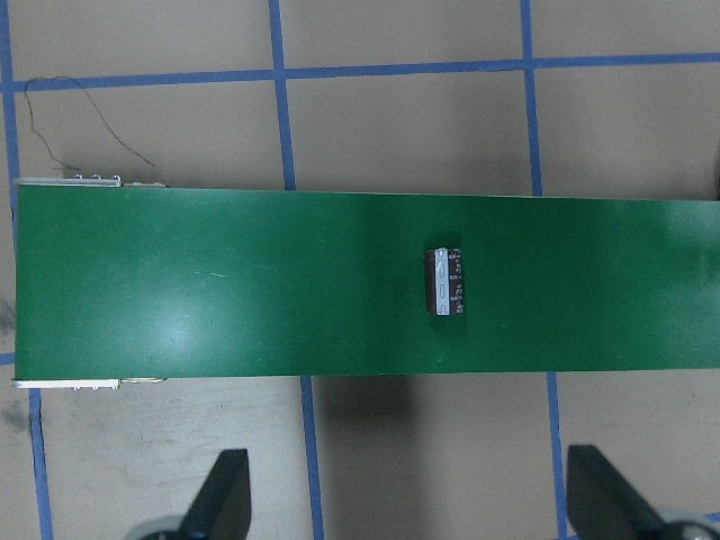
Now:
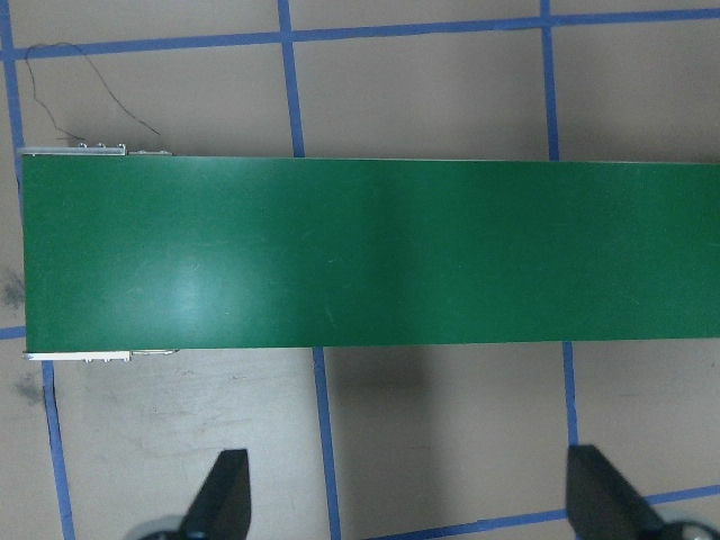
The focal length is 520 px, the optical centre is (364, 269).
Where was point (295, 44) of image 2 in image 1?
[288, 81]
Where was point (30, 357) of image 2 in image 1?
[19, 384]
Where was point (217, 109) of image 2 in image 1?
[211, 142]
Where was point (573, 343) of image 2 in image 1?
[557, 374]
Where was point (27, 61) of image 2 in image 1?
[26, 93]
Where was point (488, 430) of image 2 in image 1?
[474, 460]
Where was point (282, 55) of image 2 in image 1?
[275, 92]
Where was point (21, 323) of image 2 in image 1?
[11, 350]
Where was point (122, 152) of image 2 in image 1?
[116, 183]
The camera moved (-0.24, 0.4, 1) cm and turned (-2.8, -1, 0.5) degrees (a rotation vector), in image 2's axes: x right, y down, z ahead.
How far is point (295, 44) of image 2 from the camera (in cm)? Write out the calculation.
Same point in image 1: (288, 81)
Lens distortion: small
Without the rotation = (288, 81) rotated by (2.8, 1, -0.5) degrees = (294, 53)
Disparity in y = 53 - 44 = 9 px, too small to triangulate
Depth ≈ 47.8 cm
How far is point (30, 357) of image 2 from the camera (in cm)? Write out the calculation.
Same point in image 1: (19, 384)
Lens distortion: small
Without the rotation = (19, 384) rotated by (2.8, 1, -0.5) degrees = (36, 359)
Disparity in x = 36 - 30 = 6 px, too small to triangulate
Depth ≈ 39.9 cm
